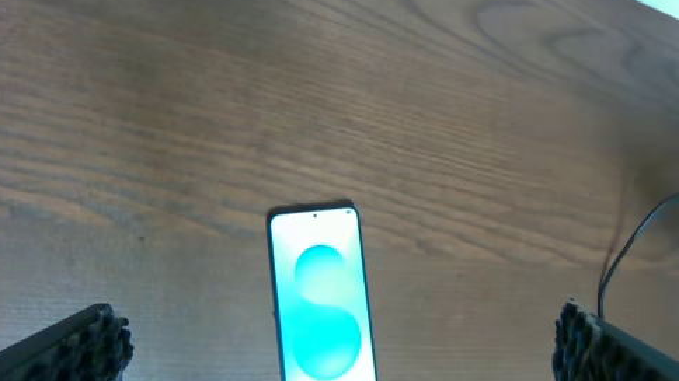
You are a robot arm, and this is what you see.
How much extra depth does the point at (x=424, y=275) have over the point at (x=69, y=81)?
by 9.5 cm
Is the separation between the point at (x=445, y=119) and the camera under 20 cm? (Y/N)
N
I'd like to know the distance between the point at (x=424, y=275) and the point at (x=69, y=81).
roughly 31.1 cm
